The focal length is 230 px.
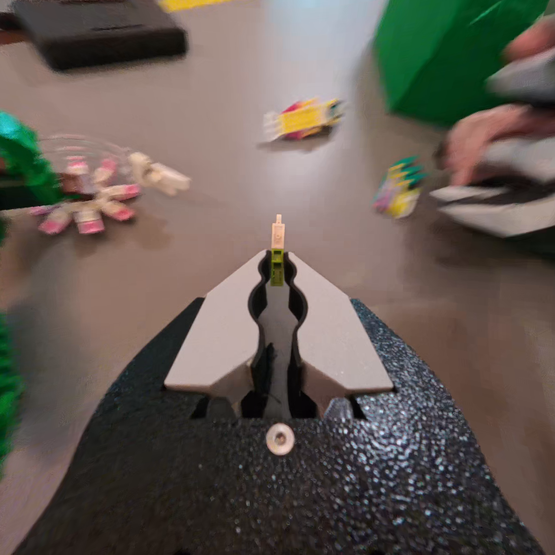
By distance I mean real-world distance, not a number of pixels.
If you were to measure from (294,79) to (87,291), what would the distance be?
312mm

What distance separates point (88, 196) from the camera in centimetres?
15.1

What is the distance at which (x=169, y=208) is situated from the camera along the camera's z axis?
0.18 meters

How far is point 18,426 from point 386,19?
0.55m

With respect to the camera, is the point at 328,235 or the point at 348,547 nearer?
the point at 348,547

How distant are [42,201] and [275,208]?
0.15 meters

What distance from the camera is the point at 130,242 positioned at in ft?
0.53

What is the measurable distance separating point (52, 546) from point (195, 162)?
218 mm

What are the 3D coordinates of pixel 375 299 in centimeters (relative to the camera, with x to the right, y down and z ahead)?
(8.0, 1.8, 19.0)

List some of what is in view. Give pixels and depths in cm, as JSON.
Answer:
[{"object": "bench", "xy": [228, 126], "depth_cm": 22.5}]

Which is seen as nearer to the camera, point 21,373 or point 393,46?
point 21,373

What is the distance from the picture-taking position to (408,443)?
0.164ft

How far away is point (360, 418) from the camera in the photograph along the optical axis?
0.198 ft

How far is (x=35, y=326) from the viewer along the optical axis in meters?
0.13

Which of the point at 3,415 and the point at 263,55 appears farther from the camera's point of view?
the point at 263,55

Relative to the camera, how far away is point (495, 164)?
0.508 feet

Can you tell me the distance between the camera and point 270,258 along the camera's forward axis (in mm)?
137

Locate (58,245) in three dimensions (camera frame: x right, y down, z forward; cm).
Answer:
(-13.9, -2.0, 14.8)
